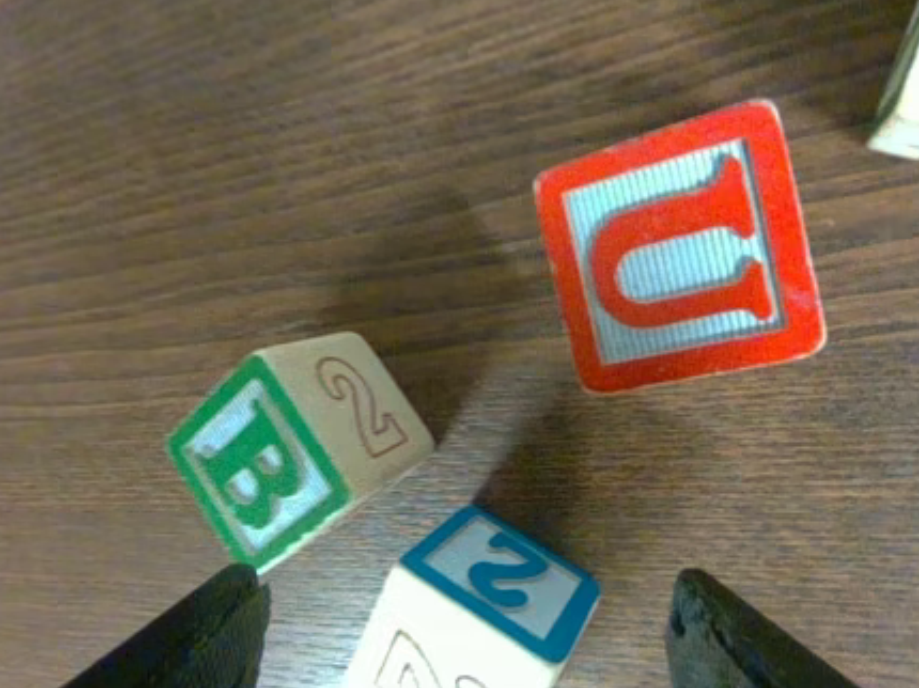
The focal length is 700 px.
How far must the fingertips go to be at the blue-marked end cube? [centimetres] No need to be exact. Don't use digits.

Two centimetres.

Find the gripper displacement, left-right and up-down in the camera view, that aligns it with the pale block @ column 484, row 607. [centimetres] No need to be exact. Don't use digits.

Right: zero centimetres, down: one centimetre.

